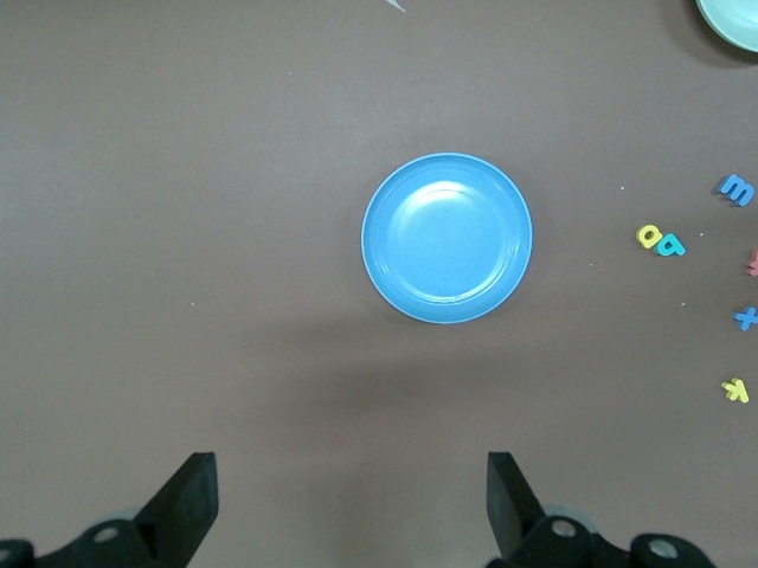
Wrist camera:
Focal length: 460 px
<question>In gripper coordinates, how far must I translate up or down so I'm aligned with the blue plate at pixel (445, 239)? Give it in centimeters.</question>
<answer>8.7 cm up</answer>
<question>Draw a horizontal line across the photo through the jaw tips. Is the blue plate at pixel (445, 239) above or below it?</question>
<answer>above</answer>
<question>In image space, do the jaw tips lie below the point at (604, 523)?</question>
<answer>no</answer>
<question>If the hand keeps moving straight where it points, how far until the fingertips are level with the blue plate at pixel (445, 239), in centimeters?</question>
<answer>around 39.3 cm</answer>
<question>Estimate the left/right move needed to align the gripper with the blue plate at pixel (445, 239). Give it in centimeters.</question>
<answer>8.5 cm right</answer>
